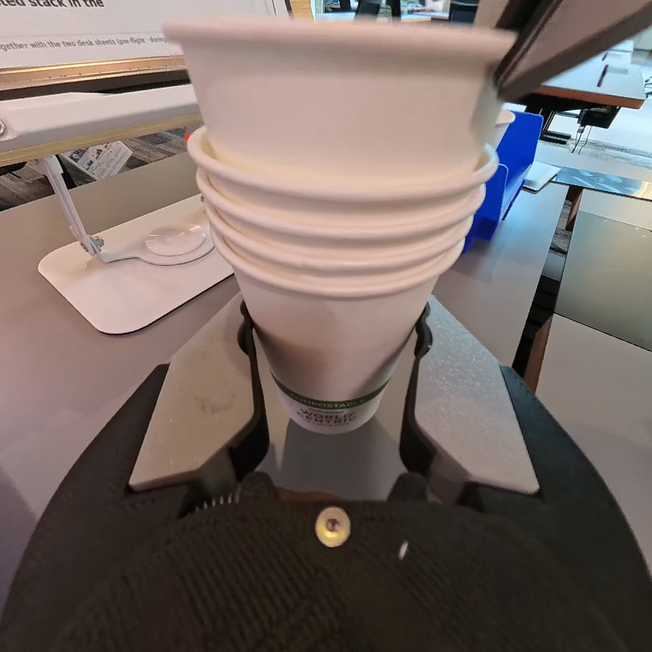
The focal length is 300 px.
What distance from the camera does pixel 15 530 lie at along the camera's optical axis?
0.542ft

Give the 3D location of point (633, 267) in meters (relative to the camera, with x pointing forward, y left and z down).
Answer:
(0.329, -0.357, -0.068)

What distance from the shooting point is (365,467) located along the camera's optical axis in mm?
187

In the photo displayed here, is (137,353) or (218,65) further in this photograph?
(137,353)

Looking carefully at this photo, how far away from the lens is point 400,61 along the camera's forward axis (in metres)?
0.046

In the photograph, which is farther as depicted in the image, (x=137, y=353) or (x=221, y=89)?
(x=137, y=353)

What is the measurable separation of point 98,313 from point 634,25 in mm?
331

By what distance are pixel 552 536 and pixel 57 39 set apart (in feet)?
0.935

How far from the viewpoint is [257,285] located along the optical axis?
0.085m

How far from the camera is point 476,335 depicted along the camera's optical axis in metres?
0.259

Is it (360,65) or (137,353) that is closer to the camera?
(360,65)

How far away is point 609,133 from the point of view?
3.102 meters

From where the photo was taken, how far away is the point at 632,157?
2684 millimetres

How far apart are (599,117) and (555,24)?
1945 mm

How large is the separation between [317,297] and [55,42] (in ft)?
0.713

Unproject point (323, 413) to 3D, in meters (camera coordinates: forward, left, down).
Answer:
(0.134, 0.001, 0.039)

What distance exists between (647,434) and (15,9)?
44.8 centimetres

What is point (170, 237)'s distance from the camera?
0.330 metres

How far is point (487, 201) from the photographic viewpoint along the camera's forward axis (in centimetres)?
28.2

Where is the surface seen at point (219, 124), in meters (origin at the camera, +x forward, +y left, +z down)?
(0.061, 0.022, -0.042)

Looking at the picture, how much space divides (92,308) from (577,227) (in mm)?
569
